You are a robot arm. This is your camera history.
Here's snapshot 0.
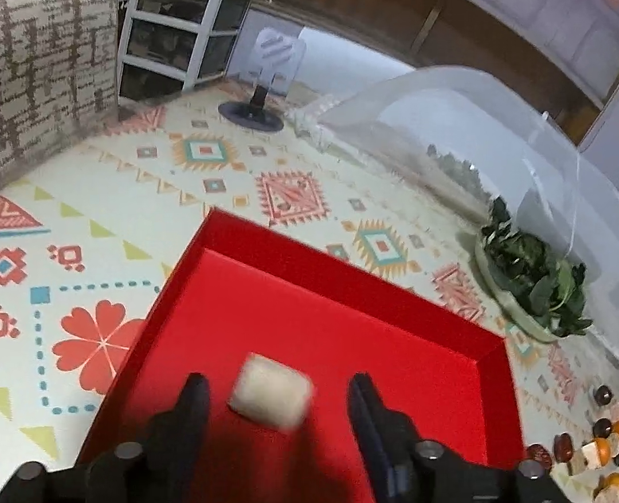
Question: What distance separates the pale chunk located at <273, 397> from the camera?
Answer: 0.143 m

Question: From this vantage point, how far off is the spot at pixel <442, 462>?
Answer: 0.068 m

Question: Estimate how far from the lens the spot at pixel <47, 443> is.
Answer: 0.105 m

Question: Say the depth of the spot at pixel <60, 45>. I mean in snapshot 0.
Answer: 0.339 m

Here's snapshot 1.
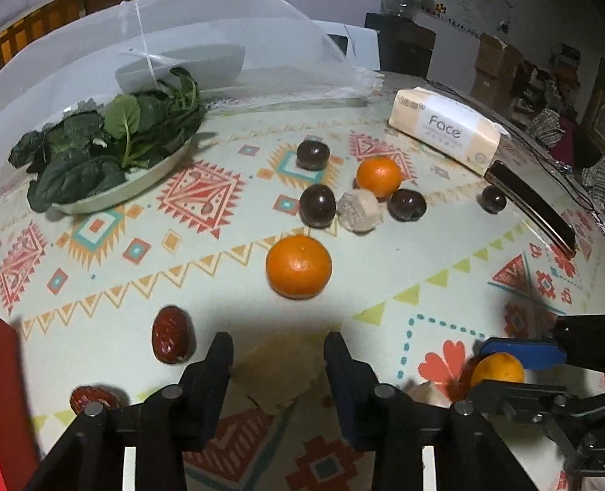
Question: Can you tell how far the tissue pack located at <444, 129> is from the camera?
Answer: 0.275 m

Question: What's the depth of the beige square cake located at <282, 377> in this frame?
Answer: 0.119 m

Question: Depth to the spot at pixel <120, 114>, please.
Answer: 0.178 m

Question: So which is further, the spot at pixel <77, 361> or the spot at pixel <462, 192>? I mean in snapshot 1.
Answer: the spot at pixel <462, 192>

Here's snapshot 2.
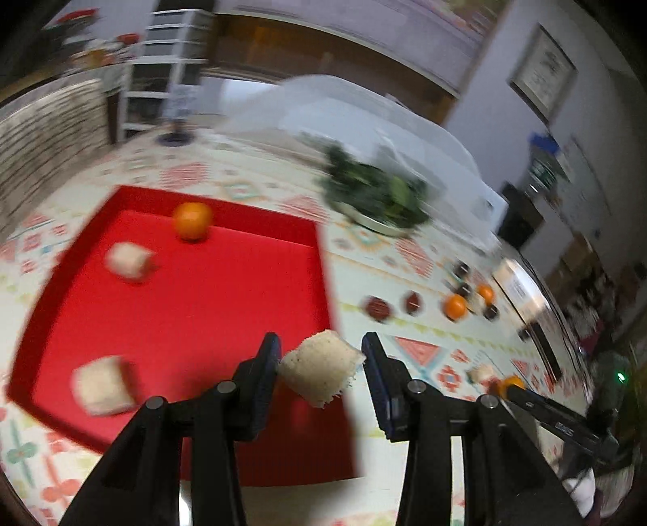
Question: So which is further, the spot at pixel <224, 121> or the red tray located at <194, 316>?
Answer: the spot at pixel <224, 121>

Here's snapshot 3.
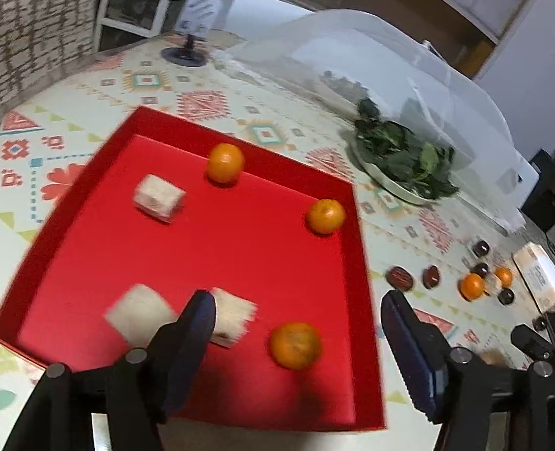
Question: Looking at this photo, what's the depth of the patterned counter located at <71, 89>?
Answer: 0.279 m

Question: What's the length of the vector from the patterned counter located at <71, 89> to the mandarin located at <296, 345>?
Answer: 0.372 m

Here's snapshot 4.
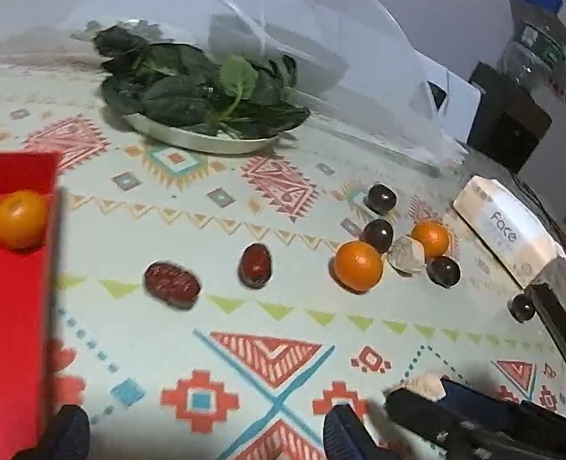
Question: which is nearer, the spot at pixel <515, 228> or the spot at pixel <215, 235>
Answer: the spot at pixel <215, 235>

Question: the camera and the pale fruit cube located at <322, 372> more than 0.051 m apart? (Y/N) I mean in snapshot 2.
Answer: Y

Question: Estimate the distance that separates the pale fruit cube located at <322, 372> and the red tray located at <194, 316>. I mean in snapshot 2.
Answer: 0.126 m

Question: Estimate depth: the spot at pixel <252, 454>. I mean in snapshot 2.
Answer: 0.123 m

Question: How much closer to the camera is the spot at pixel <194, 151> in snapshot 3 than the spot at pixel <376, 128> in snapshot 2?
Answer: 0.212 m

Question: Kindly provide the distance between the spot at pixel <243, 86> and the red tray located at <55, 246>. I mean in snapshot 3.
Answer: 0.377 m

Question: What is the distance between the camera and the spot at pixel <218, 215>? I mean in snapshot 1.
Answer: 0.191 m

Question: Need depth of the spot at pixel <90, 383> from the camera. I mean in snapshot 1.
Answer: 0.101 m

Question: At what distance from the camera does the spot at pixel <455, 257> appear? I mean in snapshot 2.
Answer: 0.445 m

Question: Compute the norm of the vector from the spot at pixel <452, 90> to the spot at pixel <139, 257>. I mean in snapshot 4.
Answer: 1.099 m

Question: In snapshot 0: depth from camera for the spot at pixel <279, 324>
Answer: 0.205 m

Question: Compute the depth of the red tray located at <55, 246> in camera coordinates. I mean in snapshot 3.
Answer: 0.166 m

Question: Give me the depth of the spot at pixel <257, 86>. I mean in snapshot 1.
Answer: 0.313 m

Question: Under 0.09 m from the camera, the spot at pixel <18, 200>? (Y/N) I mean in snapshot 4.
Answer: N

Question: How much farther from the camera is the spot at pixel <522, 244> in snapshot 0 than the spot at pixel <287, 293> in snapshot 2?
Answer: 0.123 m

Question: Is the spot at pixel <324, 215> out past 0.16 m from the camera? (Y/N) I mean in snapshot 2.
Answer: Y

